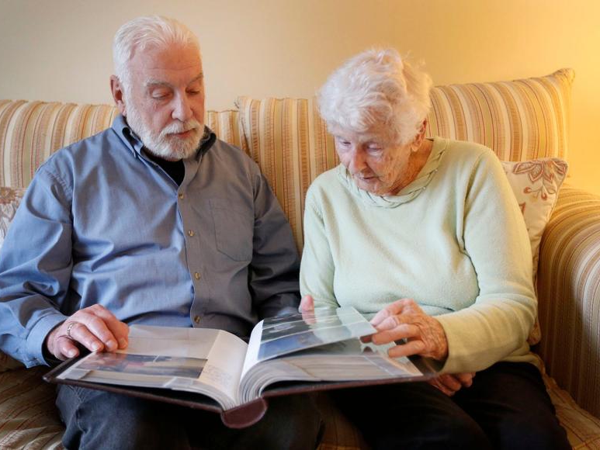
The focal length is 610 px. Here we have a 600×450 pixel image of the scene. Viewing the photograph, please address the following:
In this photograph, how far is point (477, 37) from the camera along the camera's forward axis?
211cm

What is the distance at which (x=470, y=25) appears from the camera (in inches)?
82.8

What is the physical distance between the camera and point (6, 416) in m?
1.25

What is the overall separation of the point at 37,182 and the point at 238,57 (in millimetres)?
885

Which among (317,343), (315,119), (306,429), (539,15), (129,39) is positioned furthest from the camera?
(539,15)

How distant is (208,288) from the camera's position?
4.80 feet

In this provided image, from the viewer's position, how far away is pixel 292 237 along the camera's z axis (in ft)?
5.44

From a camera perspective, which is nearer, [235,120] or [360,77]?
[360,77]

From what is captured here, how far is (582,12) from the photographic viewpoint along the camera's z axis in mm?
2098

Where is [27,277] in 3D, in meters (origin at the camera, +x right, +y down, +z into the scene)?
(-0.63, 0.12, 1.41)

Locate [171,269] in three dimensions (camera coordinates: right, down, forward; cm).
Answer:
(-30, 11, 145)

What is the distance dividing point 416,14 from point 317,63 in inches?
14.7

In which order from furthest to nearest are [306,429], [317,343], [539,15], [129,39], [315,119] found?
[539,15]
[315,119]
[129,39]
[306,429]
[317,343]

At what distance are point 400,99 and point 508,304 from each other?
18.4 inches

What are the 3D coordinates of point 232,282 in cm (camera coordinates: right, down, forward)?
(-17, 14, 153)

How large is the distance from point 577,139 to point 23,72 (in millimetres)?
1978

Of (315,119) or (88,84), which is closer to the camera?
(315,119)

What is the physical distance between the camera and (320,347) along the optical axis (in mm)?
963

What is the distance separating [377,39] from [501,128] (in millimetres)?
597

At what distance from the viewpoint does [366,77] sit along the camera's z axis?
1.27 meters

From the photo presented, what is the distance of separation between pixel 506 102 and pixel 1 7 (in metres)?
1.71

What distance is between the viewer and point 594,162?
2209mm
